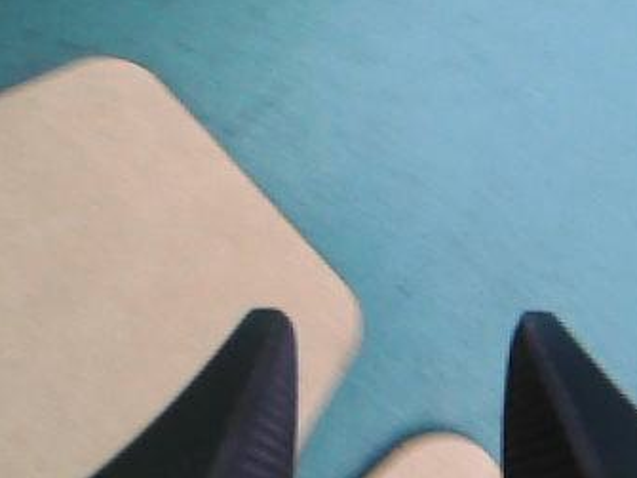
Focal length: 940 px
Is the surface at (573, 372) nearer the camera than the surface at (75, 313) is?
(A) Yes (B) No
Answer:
A
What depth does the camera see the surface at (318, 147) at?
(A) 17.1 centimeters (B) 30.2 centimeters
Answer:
B
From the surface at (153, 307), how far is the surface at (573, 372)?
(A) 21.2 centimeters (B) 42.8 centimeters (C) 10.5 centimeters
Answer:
A
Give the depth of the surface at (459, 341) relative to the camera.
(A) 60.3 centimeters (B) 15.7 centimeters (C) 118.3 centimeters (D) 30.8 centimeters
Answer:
D
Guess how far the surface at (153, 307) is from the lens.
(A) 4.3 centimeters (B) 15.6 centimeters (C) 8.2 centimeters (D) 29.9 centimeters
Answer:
D
